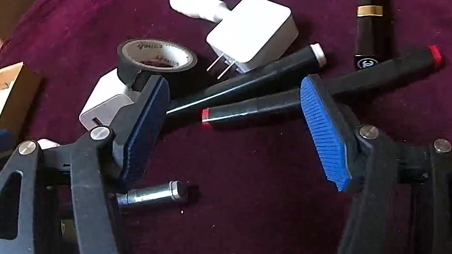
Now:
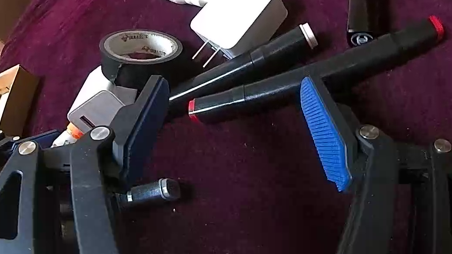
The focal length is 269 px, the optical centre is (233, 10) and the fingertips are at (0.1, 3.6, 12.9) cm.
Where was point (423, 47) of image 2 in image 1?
[423, 73]
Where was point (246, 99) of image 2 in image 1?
[258, 111]
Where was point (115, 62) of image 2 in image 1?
[133, 67]
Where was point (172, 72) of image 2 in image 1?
[187, 81]
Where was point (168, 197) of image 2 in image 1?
[178, 199]
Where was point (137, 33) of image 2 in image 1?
[152, 42]
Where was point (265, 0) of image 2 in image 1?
[280, 20]
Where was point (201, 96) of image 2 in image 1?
[215, 105]
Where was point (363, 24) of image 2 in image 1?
[369, 50]
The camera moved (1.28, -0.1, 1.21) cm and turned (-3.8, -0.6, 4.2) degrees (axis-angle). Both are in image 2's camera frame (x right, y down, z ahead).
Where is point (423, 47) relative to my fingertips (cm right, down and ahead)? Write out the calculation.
In image 1: (423, 73)
Lens distortion: too large to triangulate
Estimated depth ≈ 11.1 cm
Right of the camera ≈ 9.8 cm
Down from the camera ≈ 1.9 cm
Offset = (right, down, depth) − fingertips = (9.8, 1.9, 11.1) − (0.1, 3.6, 12.9) = (9.7, -1.7, -1.8) cm
Between the fingers? no
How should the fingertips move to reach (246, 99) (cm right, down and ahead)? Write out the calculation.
In image 1: (258, 111)
Lens distortion: small
Corrected for the turn = (258, 111) rotated by (3.8, 0.6, -4.2) degrees = (267, 89)
Shift in x = 267 − 246 = 21 px
Pixels from centre = 267 − 233 = 34 px
Depth = (focal length × move right − pixels from centre × move ahead) ÷ shift = (269 × 1.28 − 34 × 1.21) ÷ 21 = (344.32 − 41.14) ÷ 21 = 303.18 ÷ 21 = 14.4 cm
Right of the camera ≈ 0.7 cm
Down from the camera ≈ 5.0 cm
Offset = (right, down, depth) − fingertips = (0.7, 5.0, 14.4) − (0.1, 3.6, 12.9) = (0.6, 1.4, 1.5) cm
Between the fingers? maybe
